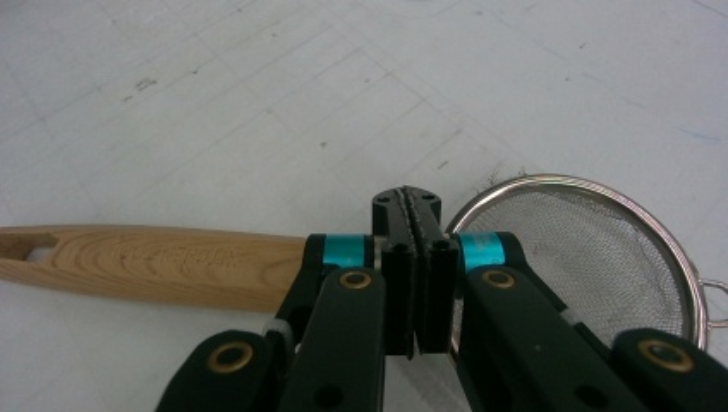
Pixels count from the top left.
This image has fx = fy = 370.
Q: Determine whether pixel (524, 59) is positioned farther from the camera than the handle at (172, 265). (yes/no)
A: yes
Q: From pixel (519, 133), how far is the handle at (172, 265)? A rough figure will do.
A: 13 centimeters
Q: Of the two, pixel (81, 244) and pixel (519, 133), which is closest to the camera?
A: pixel (81, 244)
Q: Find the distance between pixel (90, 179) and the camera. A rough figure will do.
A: 14 centimeters
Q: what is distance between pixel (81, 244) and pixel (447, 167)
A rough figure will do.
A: 12 centimeters
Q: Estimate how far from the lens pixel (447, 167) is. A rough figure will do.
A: 14 centimeters
